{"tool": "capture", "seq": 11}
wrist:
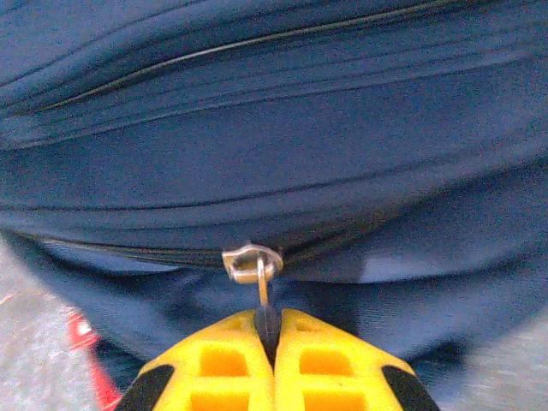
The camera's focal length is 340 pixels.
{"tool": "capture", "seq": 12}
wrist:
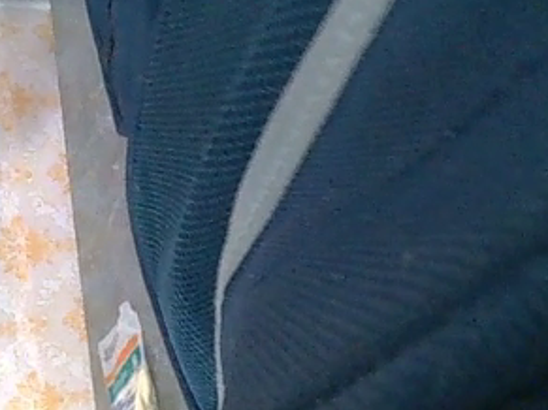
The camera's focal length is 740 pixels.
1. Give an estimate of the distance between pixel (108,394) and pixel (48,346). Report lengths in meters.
0.13 m
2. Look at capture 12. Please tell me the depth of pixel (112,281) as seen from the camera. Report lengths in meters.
0.55 m
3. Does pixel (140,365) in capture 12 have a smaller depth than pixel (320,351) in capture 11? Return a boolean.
False
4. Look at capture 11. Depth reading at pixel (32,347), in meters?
0.26 m
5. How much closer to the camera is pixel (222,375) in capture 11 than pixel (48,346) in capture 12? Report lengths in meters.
0.60 m
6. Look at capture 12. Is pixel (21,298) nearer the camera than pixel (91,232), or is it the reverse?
Pixel (91,232)
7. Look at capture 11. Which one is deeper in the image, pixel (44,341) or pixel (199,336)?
Pixel (44,341)
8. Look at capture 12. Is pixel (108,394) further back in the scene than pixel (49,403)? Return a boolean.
False
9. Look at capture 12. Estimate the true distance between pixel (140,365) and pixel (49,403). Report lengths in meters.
0.21 m
